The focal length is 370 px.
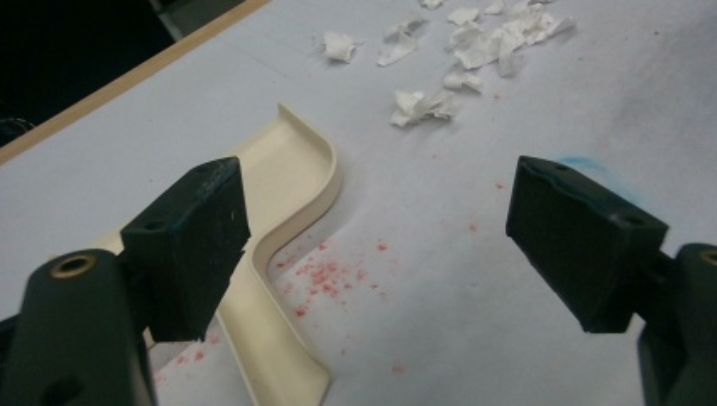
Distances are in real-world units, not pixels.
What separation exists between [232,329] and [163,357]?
38 millimetres

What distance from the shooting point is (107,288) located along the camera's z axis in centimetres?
6.3

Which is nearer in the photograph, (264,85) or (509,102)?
(509,102)

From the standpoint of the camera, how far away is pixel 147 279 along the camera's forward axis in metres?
0.07

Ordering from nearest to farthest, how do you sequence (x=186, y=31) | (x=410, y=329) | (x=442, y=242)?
1. (x=410, y=329)
2. (x=442, y=242)
3. (x=186, y=31)

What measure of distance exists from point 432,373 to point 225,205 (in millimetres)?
107

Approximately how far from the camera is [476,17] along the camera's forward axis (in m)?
0.29

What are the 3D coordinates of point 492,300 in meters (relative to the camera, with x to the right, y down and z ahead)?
(0.058, 0.042, 0.158)

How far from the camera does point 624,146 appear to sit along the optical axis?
0.611 feet

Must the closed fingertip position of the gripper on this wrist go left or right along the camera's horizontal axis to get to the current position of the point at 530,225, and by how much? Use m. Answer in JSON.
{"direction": "right", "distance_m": 0.041}

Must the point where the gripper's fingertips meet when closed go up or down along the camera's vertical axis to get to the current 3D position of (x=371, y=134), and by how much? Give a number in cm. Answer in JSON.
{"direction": "up", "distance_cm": 4.0}

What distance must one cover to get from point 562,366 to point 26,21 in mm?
1885

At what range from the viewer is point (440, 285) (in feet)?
0.55

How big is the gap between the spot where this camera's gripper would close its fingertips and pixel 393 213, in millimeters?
92

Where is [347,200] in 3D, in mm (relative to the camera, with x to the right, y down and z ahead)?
(-7, -2, 212)

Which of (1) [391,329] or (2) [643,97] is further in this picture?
(2) [643,97]

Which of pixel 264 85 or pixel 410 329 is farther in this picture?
pixel 264 85

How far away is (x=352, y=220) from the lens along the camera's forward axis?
20.2 cm

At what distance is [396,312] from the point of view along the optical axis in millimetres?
165

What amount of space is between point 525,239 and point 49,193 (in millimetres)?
355

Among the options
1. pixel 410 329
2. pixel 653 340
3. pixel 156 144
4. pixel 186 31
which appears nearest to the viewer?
pixel 653 340

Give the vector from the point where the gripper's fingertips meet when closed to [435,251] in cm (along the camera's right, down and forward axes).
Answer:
(3.2, 2.8, 7.1)

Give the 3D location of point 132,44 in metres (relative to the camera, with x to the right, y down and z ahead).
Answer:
(-0.923, -0.648, 1.486)

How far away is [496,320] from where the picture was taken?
153 mm

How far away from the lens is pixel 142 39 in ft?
4.87

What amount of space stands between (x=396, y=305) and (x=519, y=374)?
5.6 cm

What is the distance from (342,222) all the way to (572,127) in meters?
0.14
